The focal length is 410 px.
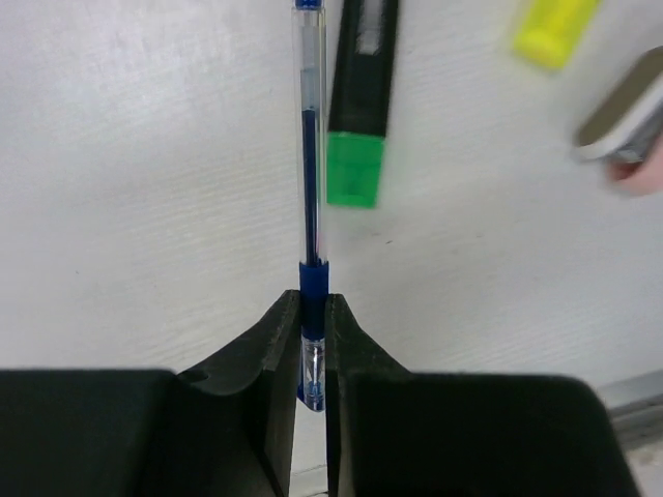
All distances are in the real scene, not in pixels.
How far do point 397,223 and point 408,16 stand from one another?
3.63 inches

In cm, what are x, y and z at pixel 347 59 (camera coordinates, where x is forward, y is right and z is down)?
(16.7, 0.8, -8.1)

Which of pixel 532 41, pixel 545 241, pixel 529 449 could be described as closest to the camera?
pixel 529 449

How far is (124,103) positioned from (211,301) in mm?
100

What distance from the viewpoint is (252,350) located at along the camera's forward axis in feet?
0.30

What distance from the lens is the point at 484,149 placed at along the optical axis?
7.58 inches

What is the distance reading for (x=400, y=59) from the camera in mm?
180

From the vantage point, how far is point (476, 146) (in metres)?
0.19

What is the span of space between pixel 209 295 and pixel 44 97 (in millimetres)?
114

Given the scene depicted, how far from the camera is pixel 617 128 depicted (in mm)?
173

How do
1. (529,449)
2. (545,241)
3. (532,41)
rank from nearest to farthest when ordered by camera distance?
1. (529,449)
2. (532,41)
3. (545,241)

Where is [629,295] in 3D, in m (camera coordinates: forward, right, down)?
(0.218, 0.165, 0.022)

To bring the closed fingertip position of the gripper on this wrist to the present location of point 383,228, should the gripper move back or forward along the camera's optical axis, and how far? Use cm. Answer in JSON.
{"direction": "forward", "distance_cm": 5.1}

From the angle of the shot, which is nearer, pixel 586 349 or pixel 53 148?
pixel 53 148

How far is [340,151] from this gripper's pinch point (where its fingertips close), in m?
0.07

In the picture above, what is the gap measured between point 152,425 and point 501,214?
200 mm

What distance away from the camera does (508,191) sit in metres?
0.20

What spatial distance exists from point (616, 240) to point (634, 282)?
27 millimetres

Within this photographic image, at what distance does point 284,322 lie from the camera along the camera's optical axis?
111mm

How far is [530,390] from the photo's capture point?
0.03 metres

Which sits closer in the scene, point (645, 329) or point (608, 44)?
point (608, 44)

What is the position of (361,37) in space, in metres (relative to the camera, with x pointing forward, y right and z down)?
(0.165, 0.014, -0.089)

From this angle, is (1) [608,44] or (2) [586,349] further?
(2) [586,349]

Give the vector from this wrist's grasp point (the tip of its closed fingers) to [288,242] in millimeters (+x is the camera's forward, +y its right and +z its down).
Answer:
(50, -14, -23)

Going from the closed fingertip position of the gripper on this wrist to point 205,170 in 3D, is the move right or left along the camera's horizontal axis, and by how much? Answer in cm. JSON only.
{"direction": "left", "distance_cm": 5.1}

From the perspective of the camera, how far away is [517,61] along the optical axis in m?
0.18

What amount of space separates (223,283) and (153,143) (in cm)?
7.3
